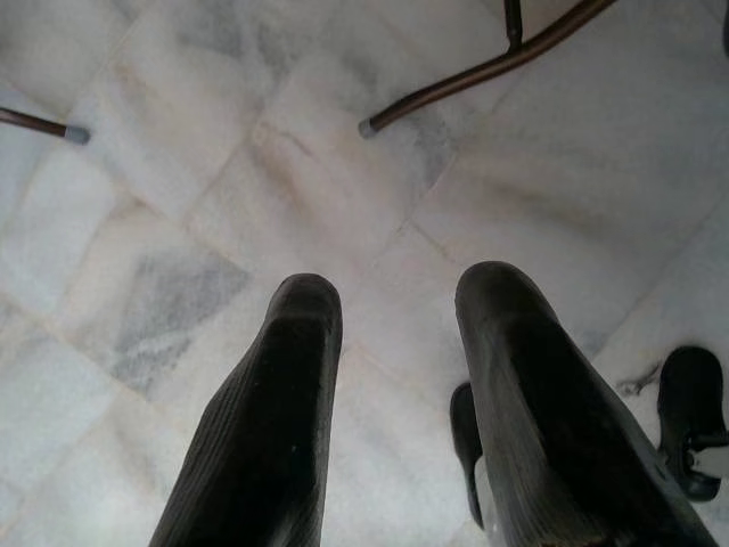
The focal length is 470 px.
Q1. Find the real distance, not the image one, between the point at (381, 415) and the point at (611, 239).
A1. My estimate is 16.0 in.

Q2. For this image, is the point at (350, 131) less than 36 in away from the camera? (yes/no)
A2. yes

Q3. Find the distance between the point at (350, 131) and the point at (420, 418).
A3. About 17.0 in.

